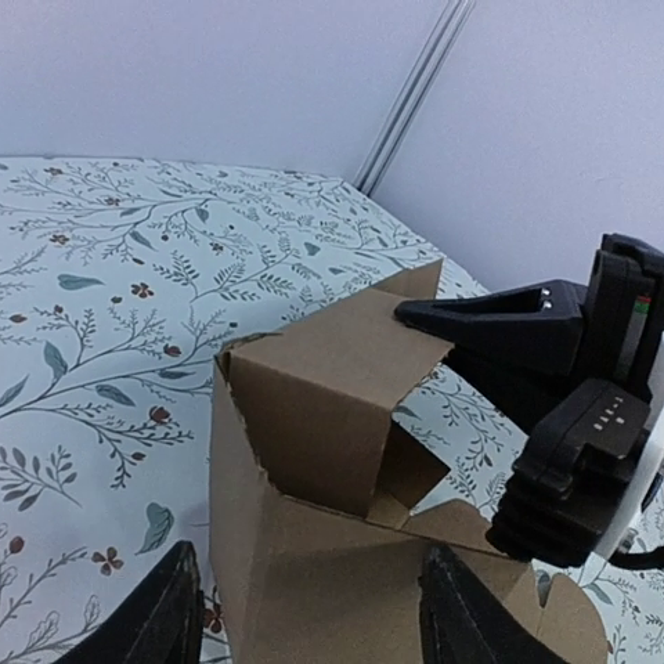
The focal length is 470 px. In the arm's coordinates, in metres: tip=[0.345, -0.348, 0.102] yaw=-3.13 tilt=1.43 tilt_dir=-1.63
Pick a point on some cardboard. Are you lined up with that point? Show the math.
Cardboard: pixel (318, 477)
Going straight down, the gripper lands at: (282, 595)
Gap right in the image ≈ 0.012 m
Gap up in the image ≈ 0.044 m
Image right, in the arm's axes = (cos(yaw), sin(yaw)) = (cos(-3.13), sin(-3.13)) = (-1.000, -0.012)
Image up, in the arm's axes = (-sin(yaw), cos(yaw)) = (0.012, -1.000)
Move = gap right · image right + gap up · image up = 0.012 · (-1.000, -0.012) + 0.044 · (0.012, -1.000) = (-0.011, -0.044) m
Goal = tip + move = (0.345, -0.348) + (-0.011, -0.044) = (0.334, -0.392) m
Distance to move = √((-0.011)² + (-0.044)²) = 0.045 m
Lined up (within 0.02 m)? 0.045 ≥ 0.02, so no
